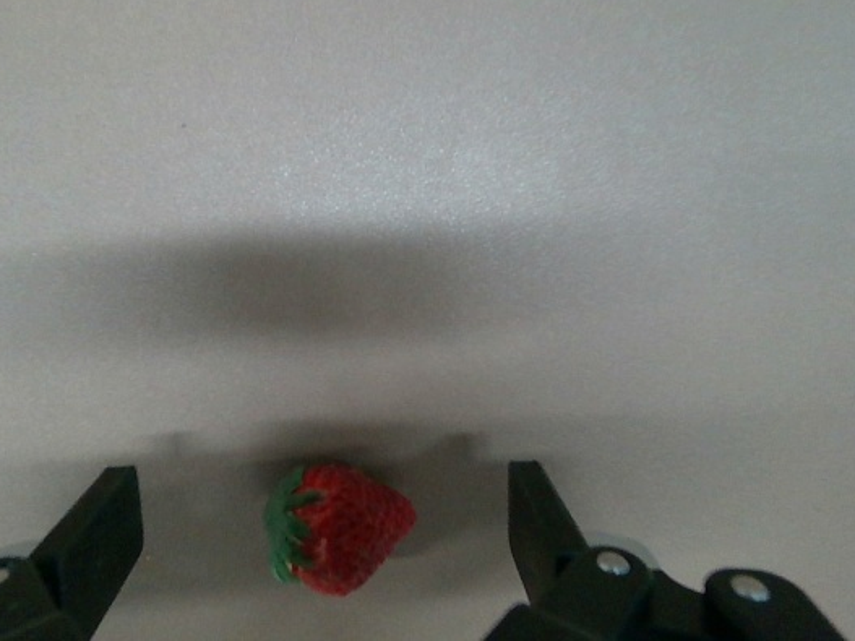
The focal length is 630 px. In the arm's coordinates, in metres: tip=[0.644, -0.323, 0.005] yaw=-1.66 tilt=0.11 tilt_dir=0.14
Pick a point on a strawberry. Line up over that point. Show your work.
Strawberry: pixel (336, 523)
Going straight down, the gripper lands at: (326, 482)
Gap right in the image: about 0.003 m
Gap up in the image: about -0.008 m
Image right, in the arm's axes = (cos(yaw), sin(yaw)) = (cos(-1.66), sin(-1.66)) = (-0.089, -0.996)
Image up, in the arm's axes = (-sin(yaw), cos(yaw)) = (0.996, -0.089)
Move = gap right * image right + gap up * image up = 0.003 * (-0.089, -0.996) + (-0.008) * (0.996, -0.089) = (-0.008, -0.002) m
New position = tip + move = (0.644, -0.323) + (-0.008, -0.002) = (0.636, -0.325) m
Distance to move = sqrt((-0.008)^2 + (-0.002)^2) = 0.008 m
Lined up to begin with (within 0.02 m)? 0.008 < 0.02, so yes
